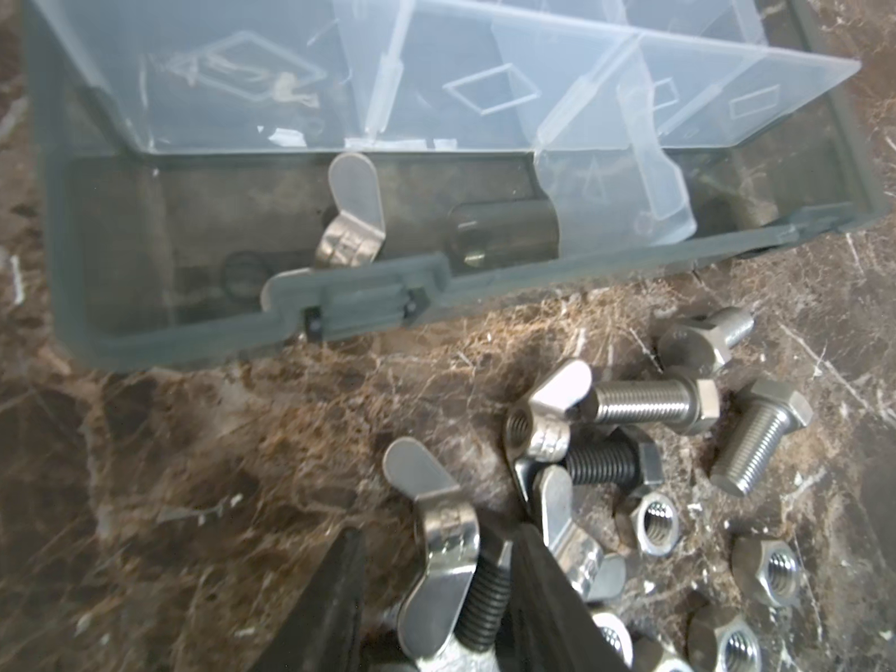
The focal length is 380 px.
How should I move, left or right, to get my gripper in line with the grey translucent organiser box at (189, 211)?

Left.

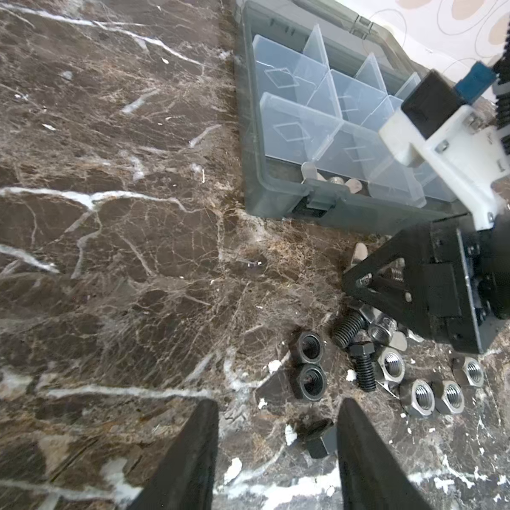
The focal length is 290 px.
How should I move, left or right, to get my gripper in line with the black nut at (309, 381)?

Right.

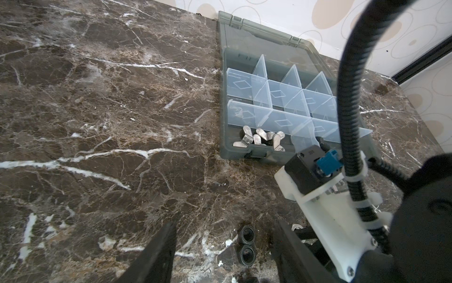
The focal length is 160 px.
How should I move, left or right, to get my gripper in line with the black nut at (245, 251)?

Right.

